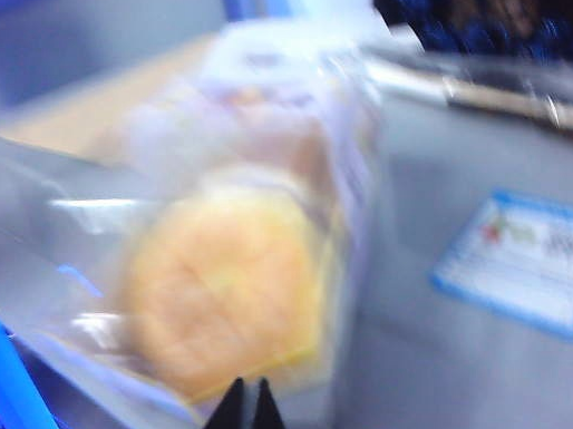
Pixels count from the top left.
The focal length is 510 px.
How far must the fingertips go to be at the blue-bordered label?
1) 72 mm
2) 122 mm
2
